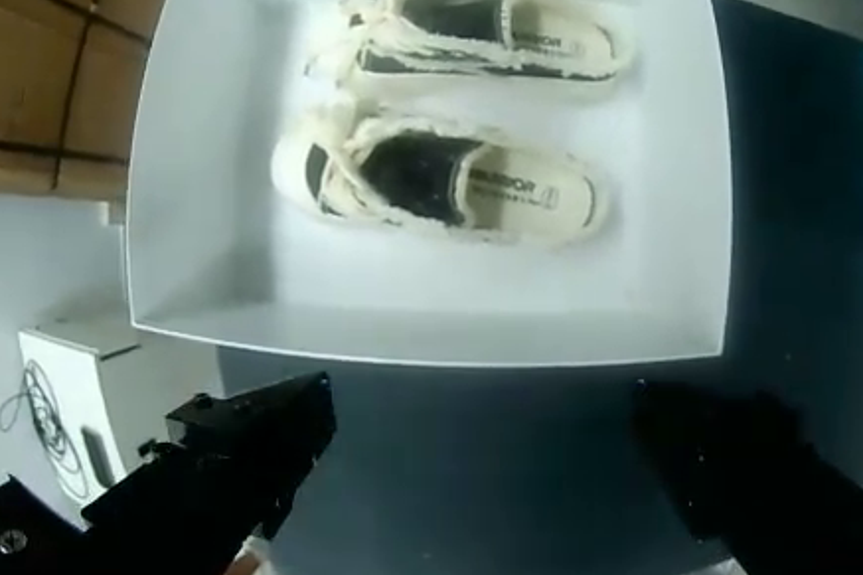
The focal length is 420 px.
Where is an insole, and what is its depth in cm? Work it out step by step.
Location: (532, 196)
Opposite edges: (522, 236), (538, 157)
Size in the image = √((538 - 522)² + (236 - 157)²) = 81 px
Actual size ≈ 6.3 cm
Depth = focal length × actual size / size in the image = 420 × 6.3 / 81 = 32.7 cm
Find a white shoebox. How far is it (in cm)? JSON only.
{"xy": [234, 265], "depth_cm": 34.0}
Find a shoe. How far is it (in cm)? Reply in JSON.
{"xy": [352, 163], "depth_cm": 27.1}
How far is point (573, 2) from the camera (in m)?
0.295
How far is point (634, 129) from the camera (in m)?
0.341
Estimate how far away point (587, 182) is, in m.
0.311
